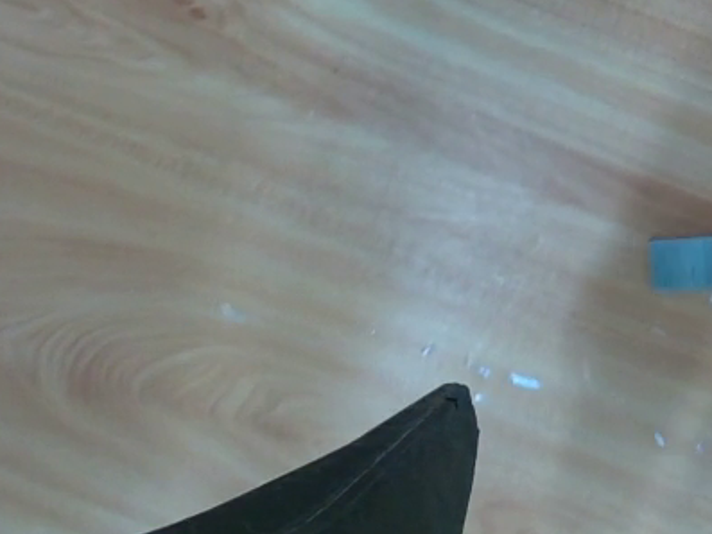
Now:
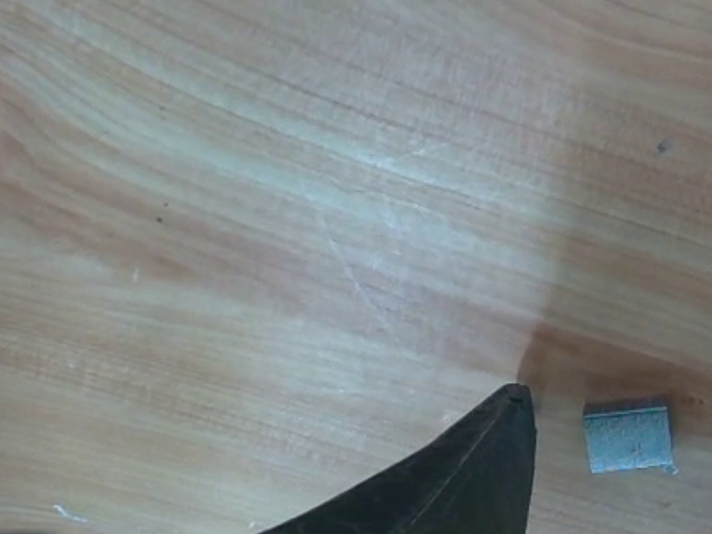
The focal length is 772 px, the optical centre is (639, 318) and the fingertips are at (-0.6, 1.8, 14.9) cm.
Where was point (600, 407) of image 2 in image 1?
[662, 239]
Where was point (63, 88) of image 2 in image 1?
out of view
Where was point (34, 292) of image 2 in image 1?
[234, 126]
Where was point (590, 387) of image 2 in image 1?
[656, 224]
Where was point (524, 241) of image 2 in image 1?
[611, 98]
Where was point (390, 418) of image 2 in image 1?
[493, 242]
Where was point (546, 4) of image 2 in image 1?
out of view
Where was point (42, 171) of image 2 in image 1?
[254, 28]
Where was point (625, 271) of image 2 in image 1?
[689, 126]
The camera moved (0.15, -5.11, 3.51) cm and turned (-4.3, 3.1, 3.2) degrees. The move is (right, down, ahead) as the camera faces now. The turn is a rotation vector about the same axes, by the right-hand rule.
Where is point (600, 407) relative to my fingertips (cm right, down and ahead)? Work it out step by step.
Match in image 1: (662, 239)
Lens distortion: small
With the camera's turn undone = (662, 239) rotated by (4.3, -3.1, -3.2) degrees = (614, 180)
Disparity in y = 180 - 407 = -227 px
Pixels from centre = 180 - 318 = -138 px
Depth = (focal length * move down - pixels from centre * move ahead) / disparity = (772 * (-5.11) - (-138) * 3.51) / (-227) = (-3944.92 - (-484.38)) / (-227) = -3460.54 / (-227) = 15.2 cm
Right of the camera = (x - centre x) * depth / focal length = (600 - 639) * 15.2 / 772 = -0.8 cm
Down from the camera = (y - centre y) * depth / focal length = (407 - 318) * 15.2 / 772 = 1.8 cm
Offset = (right, down, depth) - fingertips = (-0.8, 1.8, 15.2) - (-0.6, 1.8, 14.9) = (-0.2, 0.0, 0.3) cm
Between the fingers? yes
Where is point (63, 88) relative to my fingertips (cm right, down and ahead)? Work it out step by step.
Match in image 1: out of view, so can't triangulate
Depth: about 13.4 cm
Right of the camera = (x - centre x) * depth / focal length = (63 - 639) * 13.4 / 772 = -10.0 cm
Down from the camera = (y - centre y) * depth / focal length = (88 - 318) * 13.4 / 772 = -4.0 cm
Offset = (right, down, depth) - fingertips = (-10.0, -4.0, 13.4) - (-0.6, 1.8, 14.9) = (-9.4, -5.8, -1.5) cm
Between the fingers? no
